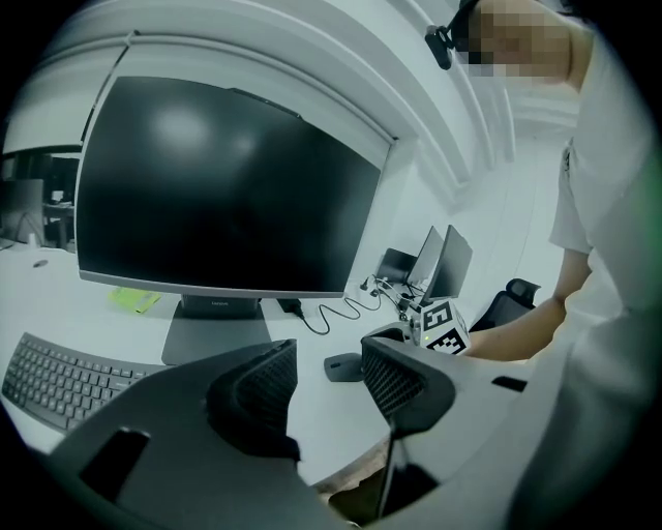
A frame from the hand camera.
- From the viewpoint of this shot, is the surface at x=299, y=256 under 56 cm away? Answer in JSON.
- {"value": true}
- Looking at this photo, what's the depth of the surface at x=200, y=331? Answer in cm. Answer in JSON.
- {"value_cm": 24.6}
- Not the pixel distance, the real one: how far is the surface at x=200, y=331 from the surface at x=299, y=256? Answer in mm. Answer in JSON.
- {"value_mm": 260}
